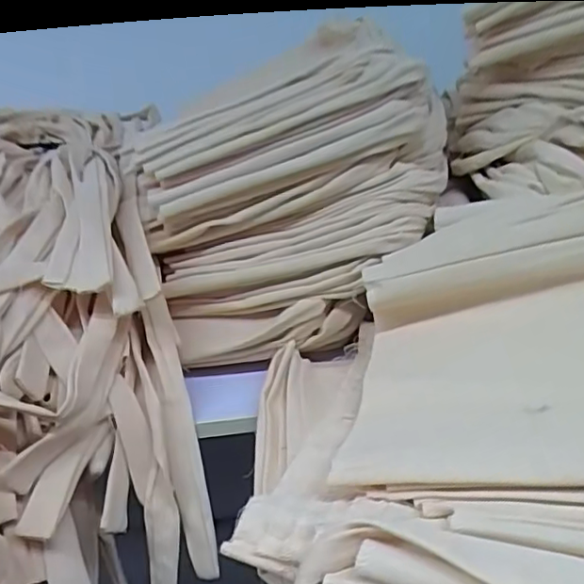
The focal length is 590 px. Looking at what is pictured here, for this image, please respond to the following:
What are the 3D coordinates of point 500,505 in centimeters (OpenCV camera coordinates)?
(12.2, 12.5, 34.5)

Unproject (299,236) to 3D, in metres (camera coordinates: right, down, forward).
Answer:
(0.007, -0.057, 0.612)

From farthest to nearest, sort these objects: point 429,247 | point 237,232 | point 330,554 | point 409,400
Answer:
point 237,232 > point 429,247 > point 409,400 > point 330,554

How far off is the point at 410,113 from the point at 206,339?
309mm

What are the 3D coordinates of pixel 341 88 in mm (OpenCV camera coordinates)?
(48, -196, 570)

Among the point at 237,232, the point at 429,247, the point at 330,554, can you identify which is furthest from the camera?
the point at 237,232

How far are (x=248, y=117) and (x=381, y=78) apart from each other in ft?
0.50

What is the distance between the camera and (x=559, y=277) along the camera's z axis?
0.53m

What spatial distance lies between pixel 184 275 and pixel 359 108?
0.26 metres

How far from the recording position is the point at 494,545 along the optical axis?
310 millimetres

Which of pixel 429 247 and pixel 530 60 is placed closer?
pixel 429 247

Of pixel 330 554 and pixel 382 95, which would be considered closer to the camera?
pixel 330 554

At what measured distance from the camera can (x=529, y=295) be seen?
539 millimetres

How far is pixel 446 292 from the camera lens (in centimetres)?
55.0

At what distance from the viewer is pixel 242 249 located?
0.63 meters

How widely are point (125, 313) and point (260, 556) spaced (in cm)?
25.4

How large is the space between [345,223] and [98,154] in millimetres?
320

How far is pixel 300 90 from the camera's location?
0.60 m

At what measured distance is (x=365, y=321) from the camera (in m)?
0.64

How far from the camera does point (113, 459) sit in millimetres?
509

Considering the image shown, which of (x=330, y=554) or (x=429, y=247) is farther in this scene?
(x=429, y=247)

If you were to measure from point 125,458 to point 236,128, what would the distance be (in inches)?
13.03

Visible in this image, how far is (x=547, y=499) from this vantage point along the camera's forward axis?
1.124 feet
